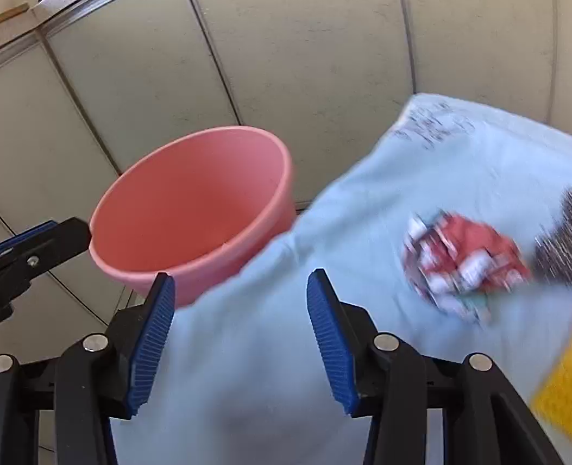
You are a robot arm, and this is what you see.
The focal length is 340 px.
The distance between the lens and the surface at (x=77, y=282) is 650 millimetres.
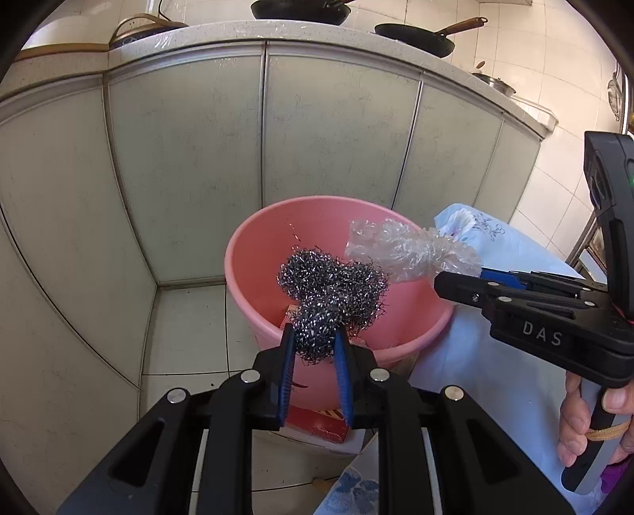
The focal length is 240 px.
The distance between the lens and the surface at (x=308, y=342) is 118 millimetres.
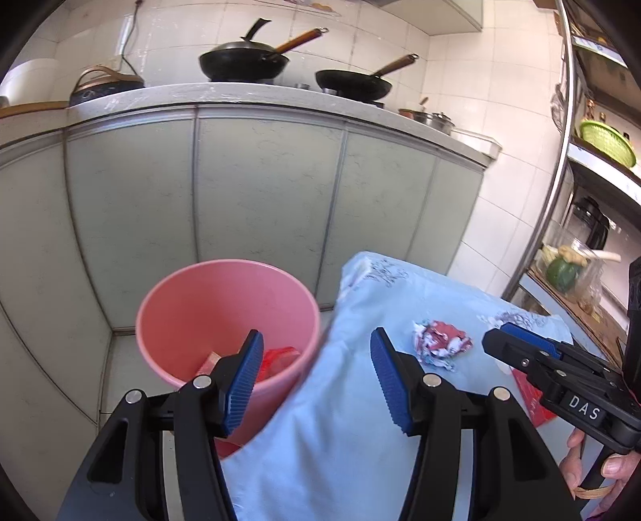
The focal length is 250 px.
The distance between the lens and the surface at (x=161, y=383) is 592 millimetres.
